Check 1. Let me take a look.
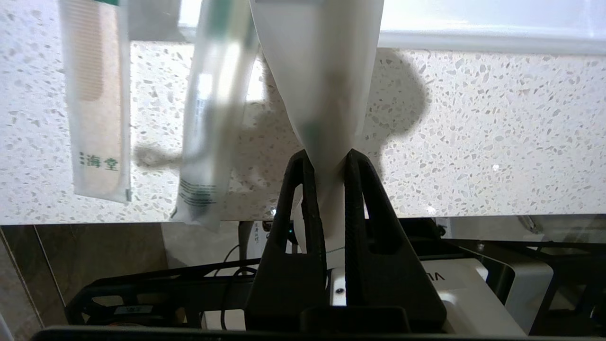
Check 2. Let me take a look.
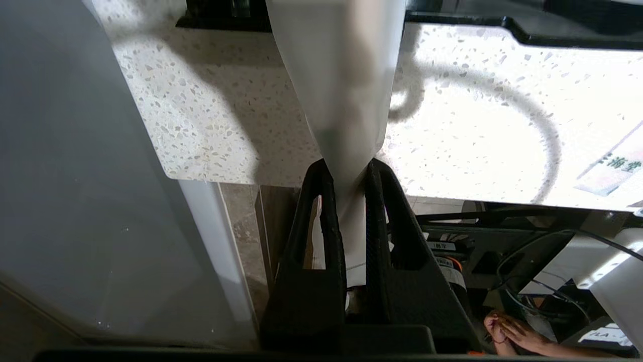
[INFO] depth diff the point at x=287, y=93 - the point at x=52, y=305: -96.6cm
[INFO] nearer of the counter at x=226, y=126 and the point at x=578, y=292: the counter at x=226, y=126
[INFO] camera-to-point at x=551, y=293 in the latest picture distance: 48.1cm
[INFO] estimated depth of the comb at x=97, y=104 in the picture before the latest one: 19.3cm
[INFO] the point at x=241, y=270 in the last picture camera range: 87.2cm
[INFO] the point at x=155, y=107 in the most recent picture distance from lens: 21.0cm
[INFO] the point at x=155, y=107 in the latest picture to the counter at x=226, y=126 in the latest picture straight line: 4.6cm
